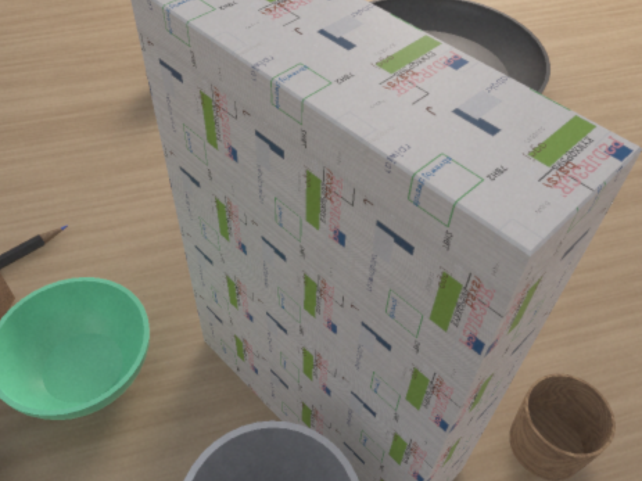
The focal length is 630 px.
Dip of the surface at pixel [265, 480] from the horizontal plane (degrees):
83
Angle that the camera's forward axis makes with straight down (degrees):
40
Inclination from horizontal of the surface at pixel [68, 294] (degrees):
73
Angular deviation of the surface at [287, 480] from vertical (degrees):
7
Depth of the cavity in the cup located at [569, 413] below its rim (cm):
4
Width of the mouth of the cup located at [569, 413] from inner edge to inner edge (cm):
4
